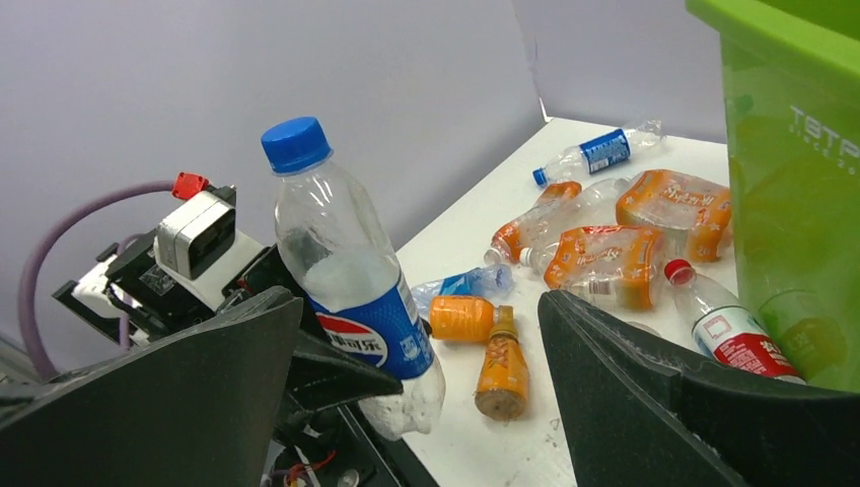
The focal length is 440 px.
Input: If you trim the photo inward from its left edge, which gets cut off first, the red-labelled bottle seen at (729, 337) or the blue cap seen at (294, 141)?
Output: the blue cap
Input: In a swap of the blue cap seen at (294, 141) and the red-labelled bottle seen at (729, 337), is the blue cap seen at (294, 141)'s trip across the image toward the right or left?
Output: right
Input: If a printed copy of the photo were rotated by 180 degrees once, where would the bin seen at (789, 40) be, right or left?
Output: left
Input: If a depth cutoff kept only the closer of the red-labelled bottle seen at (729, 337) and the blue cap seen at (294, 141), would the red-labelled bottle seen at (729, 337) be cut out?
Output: yes
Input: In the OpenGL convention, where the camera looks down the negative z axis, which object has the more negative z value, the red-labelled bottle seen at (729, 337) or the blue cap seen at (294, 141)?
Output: the red-labelled bottle
